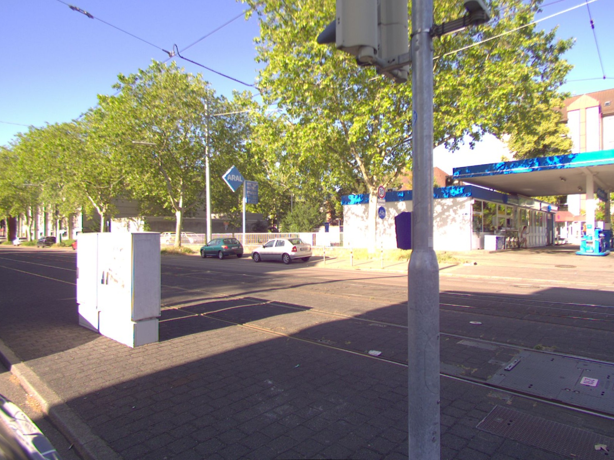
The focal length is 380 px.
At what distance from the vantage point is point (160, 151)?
3179 cm

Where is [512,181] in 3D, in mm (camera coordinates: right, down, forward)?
(13298, -3040, 24183)

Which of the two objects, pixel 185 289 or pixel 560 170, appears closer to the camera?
pixel 185 289

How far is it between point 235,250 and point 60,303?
18159mm

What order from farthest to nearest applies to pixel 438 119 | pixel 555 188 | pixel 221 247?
pixel 555 188, pixel 221 247, pixel 438 119

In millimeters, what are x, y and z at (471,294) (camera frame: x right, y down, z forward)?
(3731, 1416, 8511)

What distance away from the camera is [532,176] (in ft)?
72.1

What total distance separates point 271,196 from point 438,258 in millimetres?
41781

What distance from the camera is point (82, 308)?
7.73 metres

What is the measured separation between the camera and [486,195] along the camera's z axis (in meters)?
24.1

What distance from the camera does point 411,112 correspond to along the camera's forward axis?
1845mm

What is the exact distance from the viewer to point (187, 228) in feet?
164

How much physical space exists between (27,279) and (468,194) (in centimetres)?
2132

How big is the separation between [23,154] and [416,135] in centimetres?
6739

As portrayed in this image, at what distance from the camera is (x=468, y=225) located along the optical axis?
884 inches

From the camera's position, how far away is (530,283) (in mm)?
11927

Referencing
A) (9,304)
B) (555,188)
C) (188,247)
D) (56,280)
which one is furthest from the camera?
(188,247)

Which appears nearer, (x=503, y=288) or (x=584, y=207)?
(x=503, y=288)

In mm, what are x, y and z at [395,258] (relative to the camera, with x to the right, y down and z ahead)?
(4603, 1460, 19719)

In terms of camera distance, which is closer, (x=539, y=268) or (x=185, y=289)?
(x=185, y=289)

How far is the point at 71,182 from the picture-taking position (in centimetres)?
4280

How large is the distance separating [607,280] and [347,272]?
29.5ft

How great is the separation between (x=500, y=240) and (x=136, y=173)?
3070cm
